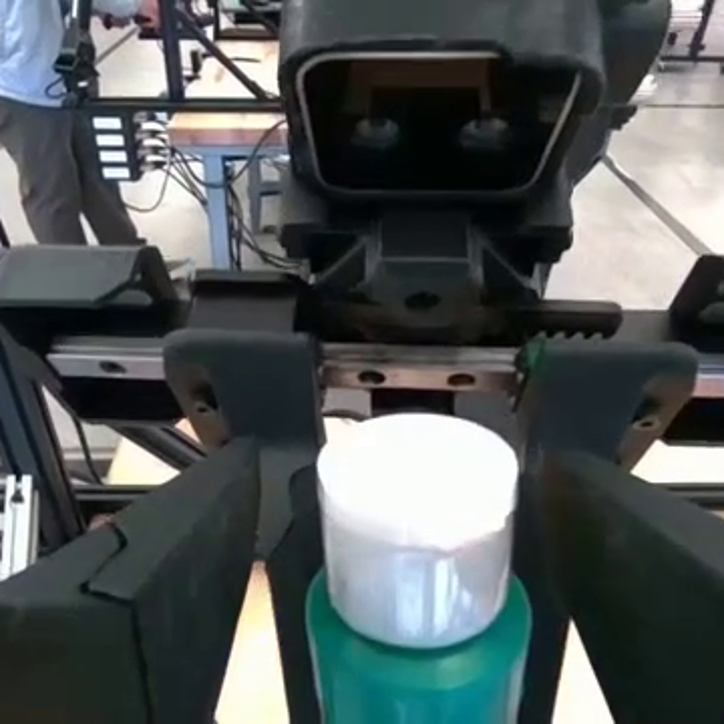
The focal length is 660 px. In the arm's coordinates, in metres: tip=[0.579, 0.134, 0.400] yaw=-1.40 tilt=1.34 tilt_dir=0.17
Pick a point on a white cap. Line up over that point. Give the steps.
White cap: pixel (417, 471)
Where the gripper would land: (408, 467)
Offset right in the image ≈ -0.001 m
Offset up in the image ≈ -0.015 m
Image right, in the arm's axes = (cos(yaw), sin(yaw)) = (cos(-1.40), sin(-1.40)) = (0.170, -0.985)
Image up, in the arm's axes = (-sin(yaw), cos(yaw)) = (0.985, 0.170)
Move = offset right × image right + offset up × image up = -0.001 × (0.170, -0.985) + (-0.015) × (0.985, 0.170) = (-0.015, -0.002) m
Target = tip + move = (0.579, 0.134) + (-0.015, -0.002) = (0.564, 0.132) m
Distance to move = √((-0.015)² + (-0.002)²) = 0.015 m
Already lined up (within 0.02 m)? 0.015 < 0.02, so yes
